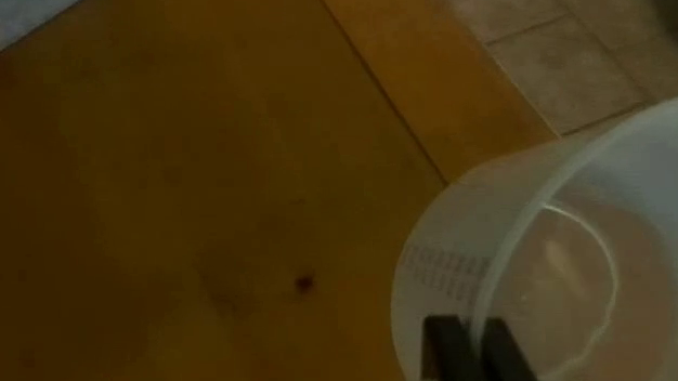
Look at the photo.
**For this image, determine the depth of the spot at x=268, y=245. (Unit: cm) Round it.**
47 cm

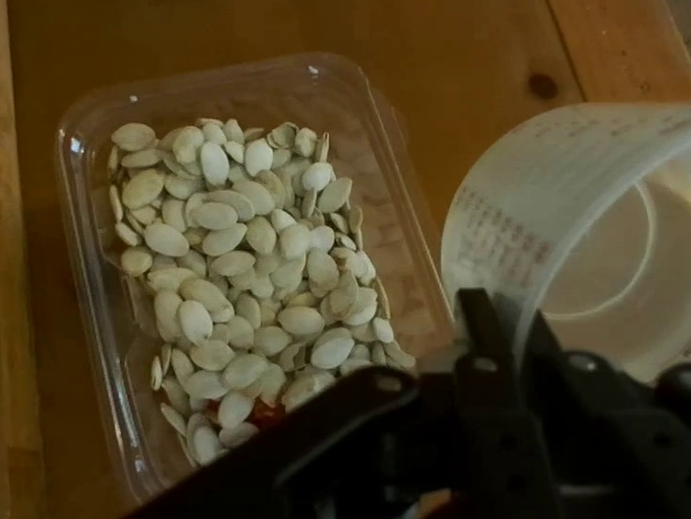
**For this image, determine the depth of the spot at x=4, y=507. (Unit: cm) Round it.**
26 cm

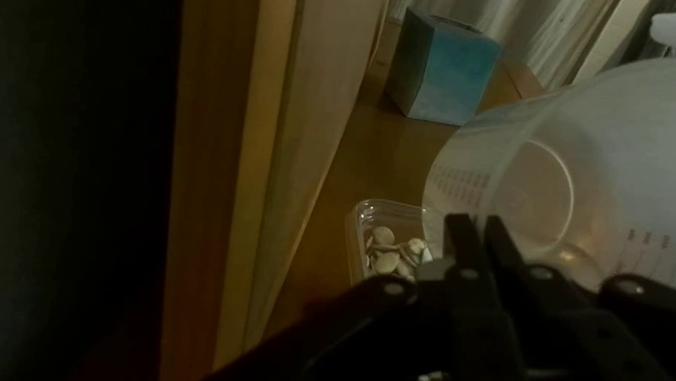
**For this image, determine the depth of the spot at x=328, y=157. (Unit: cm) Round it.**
52 cm

